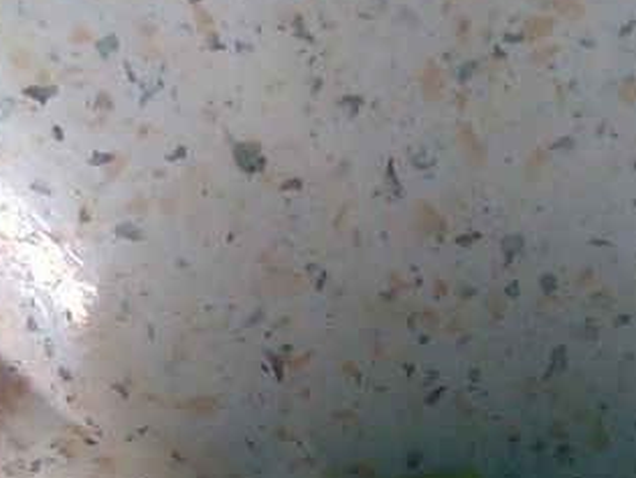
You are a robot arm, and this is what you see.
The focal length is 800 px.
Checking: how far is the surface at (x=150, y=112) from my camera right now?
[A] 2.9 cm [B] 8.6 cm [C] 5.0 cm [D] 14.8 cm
[B] 8.6 cm
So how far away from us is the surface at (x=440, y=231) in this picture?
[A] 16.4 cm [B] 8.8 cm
[B] 8.8 cm
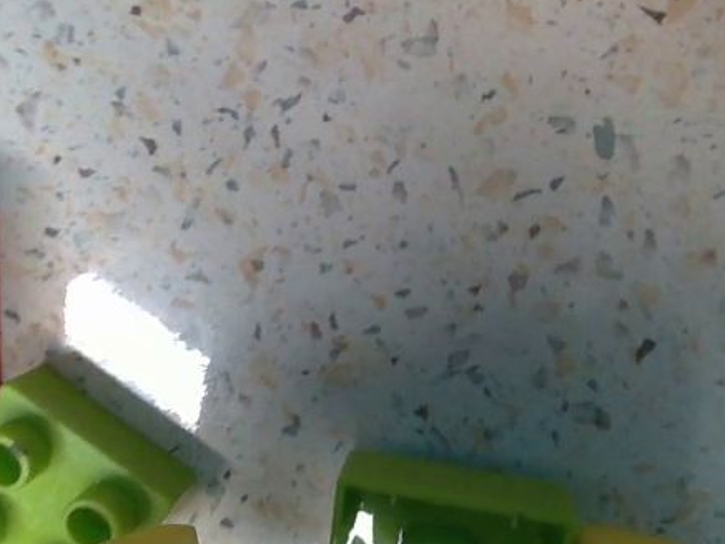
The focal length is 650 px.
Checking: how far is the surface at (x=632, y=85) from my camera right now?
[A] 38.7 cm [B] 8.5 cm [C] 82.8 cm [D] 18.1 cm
[B] 8.5 cm
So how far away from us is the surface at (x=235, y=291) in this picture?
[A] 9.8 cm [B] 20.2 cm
[A] 9.8 cm
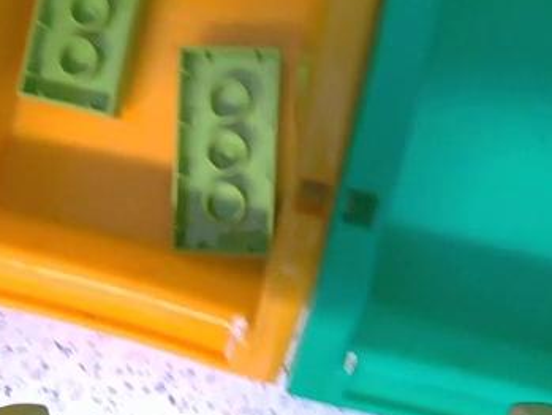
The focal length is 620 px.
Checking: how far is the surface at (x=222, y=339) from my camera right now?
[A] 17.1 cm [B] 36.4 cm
[A] 17.1 cm
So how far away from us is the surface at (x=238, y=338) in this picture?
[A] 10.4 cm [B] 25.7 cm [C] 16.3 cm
[C] 16.3 cm
